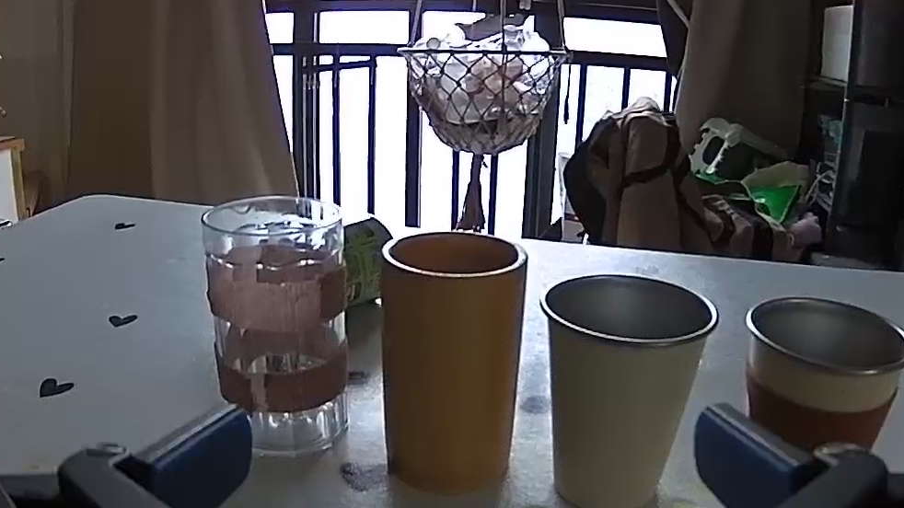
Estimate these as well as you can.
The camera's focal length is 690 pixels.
If the image were spun half a turn in its own plane, would the white cup at column 630, row 435 lie to the left or right of the tan cup at column 451, row 290? left
With left and right reversed by mistake, which of the tan cup at column 451, row 290 or the white cup at column 630, row 435 would be picked as 'the one on the left'? the white cup
Turn the image a quarter turn counterclockwise. Which of the tan cup at column 451, row 290 or the white cup at column 630, row 435 would then be further right? the white cup
If you scatter-plot the objects' pixel coordinates on matplotlib's default y-up axes without inverting them, which of the white cup at column 630, row 435 or the tan cup at column 451, row 290 is plotted higher? the white cup
